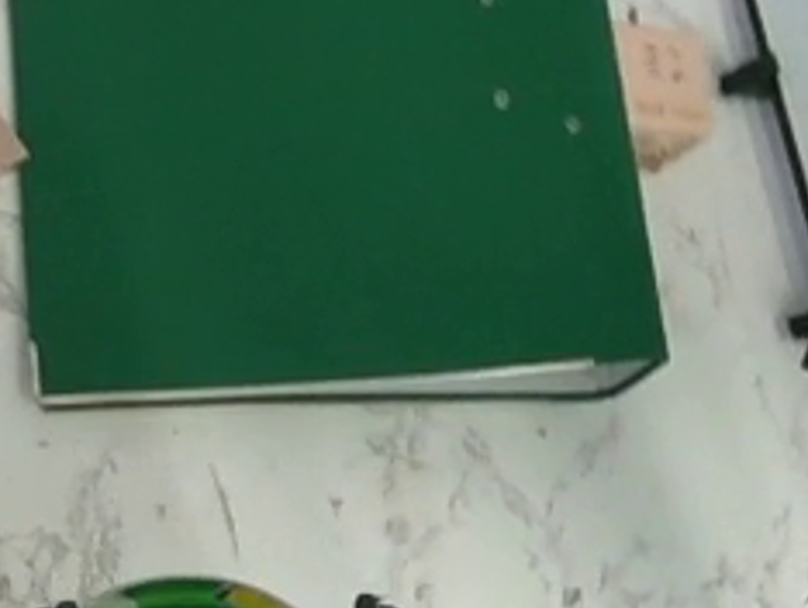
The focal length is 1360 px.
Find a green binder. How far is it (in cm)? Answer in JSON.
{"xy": [333, 167], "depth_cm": 61.4}
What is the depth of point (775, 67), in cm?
74.2
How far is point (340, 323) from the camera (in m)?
0.601
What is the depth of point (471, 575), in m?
0.642
